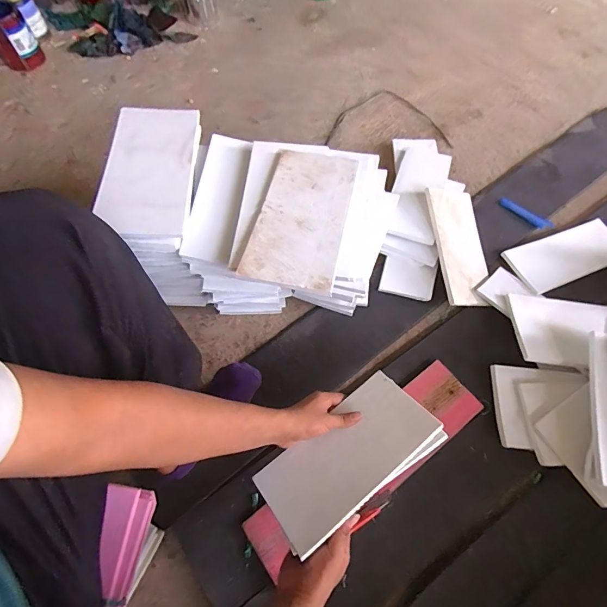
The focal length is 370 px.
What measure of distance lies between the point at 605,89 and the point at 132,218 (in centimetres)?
137.6

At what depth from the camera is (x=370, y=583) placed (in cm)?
62.7

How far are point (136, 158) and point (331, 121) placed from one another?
63.4 centimetres

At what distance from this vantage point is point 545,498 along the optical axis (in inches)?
26.05

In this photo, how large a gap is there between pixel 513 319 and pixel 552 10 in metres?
1.192

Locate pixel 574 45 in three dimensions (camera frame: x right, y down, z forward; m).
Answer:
(0.860, -0.818, 1.182)

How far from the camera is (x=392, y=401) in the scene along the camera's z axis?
59.9cm

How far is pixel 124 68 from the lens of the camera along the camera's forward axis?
110.5 cm

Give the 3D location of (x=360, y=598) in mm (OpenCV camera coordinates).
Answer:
(95, 490, 618)

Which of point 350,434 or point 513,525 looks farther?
point 513,525

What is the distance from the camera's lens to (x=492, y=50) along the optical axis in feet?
3.870

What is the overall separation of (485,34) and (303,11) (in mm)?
596

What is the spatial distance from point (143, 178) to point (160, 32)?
2.894 ft

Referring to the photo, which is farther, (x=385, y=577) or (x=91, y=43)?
(x=91, y=43)

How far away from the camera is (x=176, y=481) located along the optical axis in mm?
667

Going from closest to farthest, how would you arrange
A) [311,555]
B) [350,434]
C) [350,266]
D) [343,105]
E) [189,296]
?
[311,555] → [350,434] → [350,266] → [189,296] → [343,105]

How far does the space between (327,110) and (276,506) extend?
1.011 meters

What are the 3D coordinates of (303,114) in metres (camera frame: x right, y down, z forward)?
(-0.001, -0.549, 1.080)

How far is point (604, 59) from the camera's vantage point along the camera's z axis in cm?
116.0

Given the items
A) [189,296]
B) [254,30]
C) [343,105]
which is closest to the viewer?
[189,296]

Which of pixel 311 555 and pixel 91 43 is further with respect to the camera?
pixel 91 43

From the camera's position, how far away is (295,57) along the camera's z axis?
1127mm

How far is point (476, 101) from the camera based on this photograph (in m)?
1.095
